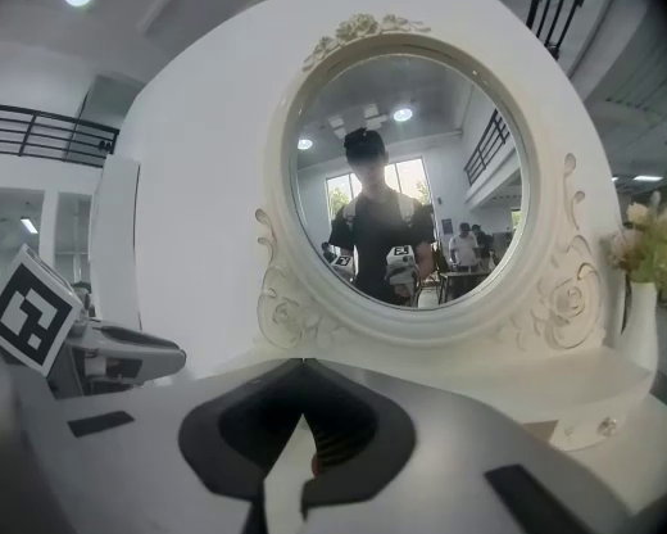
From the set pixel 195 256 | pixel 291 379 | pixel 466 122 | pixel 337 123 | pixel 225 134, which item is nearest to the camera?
pixel 291 379

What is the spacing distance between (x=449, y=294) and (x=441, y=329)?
0.196 feet

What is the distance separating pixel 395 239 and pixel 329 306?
6.38 inches

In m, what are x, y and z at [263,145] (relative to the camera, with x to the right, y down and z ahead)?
(-0.158, -0.288, 0.391)

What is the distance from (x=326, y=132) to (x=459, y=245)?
33.3cm

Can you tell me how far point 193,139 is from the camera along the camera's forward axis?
546mm

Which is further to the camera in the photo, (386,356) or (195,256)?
(195,256)

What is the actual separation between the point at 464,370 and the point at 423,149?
1.230 ft

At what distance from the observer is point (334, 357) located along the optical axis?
35.1 cm

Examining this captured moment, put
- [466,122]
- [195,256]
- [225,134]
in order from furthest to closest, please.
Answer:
1. [195,256]
2. [225,134]
3. [466,122]

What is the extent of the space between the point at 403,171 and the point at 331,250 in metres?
0.19

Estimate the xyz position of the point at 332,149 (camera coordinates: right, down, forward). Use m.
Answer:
(0.004, -0.236, 0.354)

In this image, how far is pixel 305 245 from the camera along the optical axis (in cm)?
35.9

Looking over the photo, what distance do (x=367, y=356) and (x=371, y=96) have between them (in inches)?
19.95

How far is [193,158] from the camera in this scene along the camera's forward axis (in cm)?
53.9

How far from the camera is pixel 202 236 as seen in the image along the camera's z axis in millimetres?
517

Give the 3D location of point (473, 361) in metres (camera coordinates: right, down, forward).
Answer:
(0.229, 0.150, 0.266)

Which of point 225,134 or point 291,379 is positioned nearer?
point 291,379

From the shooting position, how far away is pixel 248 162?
413 millimetres

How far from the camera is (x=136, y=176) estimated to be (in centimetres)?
87.1

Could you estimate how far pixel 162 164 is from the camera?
678 mm

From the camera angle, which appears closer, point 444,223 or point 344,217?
point 444,223

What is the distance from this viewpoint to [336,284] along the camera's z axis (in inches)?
13.25
